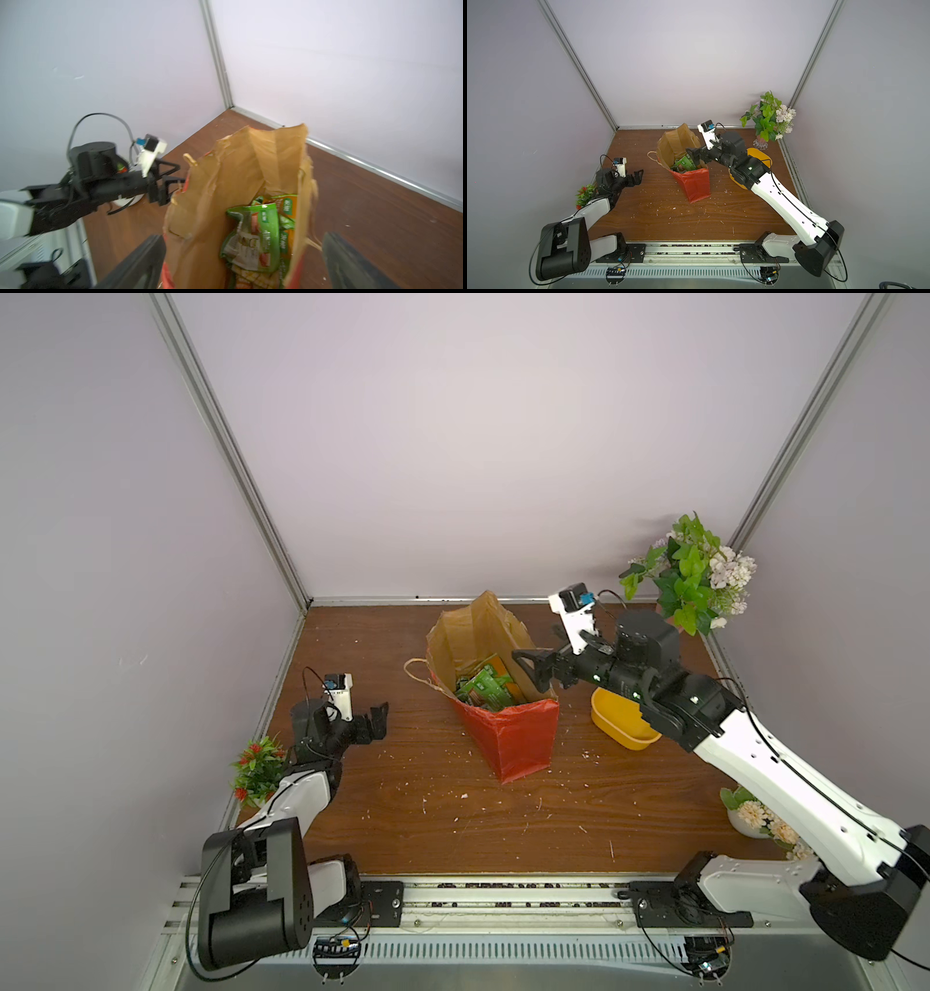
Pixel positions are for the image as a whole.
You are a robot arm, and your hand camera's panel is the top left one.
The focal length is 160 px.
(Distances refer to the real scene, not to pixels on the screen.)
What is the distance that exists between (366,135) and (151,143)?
59.3 centimetres

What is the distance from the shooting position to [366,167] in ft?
1.675

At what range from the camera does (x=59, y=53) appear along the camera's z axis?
0.423 metres

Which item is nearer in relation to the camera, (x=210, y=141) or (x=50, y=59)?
(x=50, y=59)

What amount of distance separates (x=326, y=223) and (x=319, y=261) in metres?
0.090

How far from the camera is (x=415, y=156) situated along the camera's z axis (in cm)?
41.9

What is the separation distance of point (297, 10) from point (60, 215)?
667 millimetres

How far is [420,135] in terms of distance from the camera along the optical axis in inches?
15.21

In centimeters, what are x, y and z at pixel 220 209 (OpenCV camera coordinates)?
(-3.4, 14.1, 37.5)

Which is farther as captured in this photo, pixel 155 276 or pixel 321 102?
pixel 321 102

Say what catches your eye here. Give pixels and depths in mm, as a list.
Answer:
- packets (256, 233): 386 mm

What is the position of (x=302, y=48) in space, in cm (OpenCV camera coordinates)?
(18.4, -25.0, 45.2)

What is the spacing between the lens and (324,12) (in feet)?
1.223

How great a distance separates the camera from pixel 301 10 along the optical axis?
40.1cm

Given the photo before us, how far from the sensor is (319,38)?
0.409 metres

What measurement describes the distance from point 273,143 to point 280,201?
0.177 m

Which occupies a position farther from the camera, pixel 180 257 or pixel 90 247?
pixel 90 247

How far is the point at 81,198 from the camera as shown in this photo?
330 millimetres
